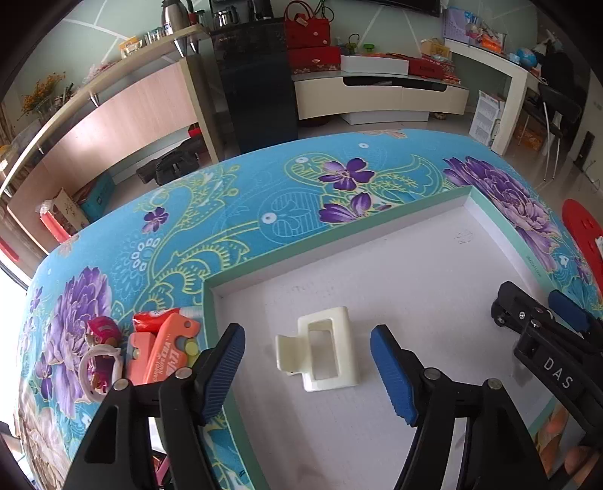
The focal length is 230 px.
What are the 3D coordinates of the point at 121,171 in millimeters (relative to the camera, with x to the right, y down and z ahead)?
(-1293, -663, 1141)

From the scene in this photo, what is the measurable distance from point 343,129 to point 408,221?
1254 millimetres

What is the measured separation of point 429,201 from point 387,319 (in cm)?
12.4

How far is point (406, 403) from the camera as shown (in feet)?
0.212

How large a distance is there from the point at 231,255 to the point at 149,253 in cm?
11.0

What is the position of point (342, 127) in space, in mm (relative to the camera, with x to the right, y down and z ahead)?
(218, -828, 1200)

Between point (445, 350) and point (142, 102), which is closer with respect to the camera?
point (445, 350)

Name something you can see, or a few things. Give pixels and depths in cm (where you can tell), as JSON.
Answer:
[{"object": "white ring", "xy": [100, 358]}, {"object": "turquoise cloth", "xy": [286, 196], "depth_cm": 24.6}, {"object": "orange toy", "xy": [162, 346], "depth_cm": 13.8}, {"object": "shallow white tray", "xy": [426, 271], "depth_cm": 18.4}, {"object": "small red packet", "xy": [149, 320], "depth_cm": 16.5}]

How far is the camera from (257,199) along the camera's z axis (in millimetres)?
247

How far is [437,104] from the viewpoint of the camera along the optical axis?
1105 millimetres

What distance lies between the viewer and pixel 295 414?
0.446ft

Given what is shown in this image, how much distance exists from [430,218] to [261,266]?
177mm

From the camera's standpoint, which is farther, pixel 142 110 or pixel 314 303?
pixel 142 110

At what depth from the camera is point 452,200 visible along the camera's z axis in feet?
0.681

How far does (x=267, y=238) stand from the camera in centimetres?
22.0

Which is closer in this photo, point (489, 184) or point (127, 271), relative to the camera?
point (127, 271)

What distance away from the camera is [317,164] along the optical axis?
0.269 meters

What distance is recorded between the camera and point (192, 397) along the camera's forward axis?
64mm
